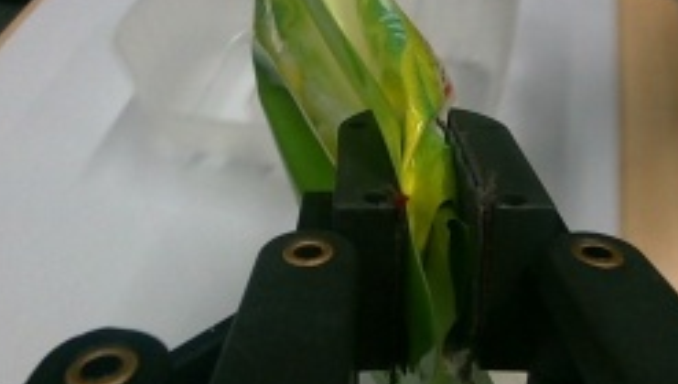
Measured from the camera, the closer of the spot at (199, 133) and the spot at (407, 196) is the spot at (407, 196).
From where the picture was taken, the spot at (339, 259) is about 7.1 cm away.
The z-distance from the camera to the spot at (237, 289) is 35.4 cm.
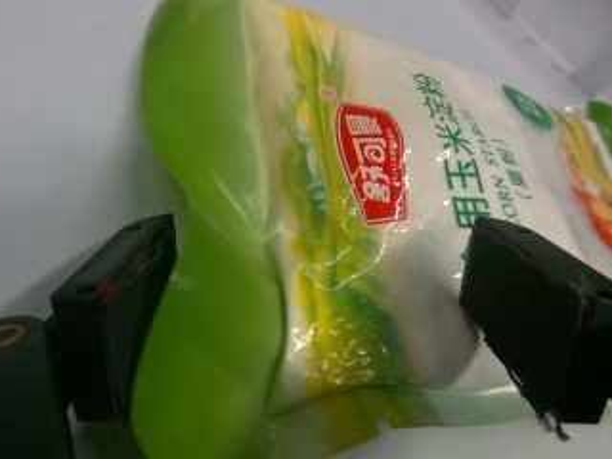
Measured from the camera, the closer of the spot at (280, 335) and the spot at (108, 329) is the spot at (108, 329).
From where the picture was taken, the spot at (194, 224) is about 8.5 cm away.
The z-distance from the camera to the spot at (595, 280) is 6.8 cm.
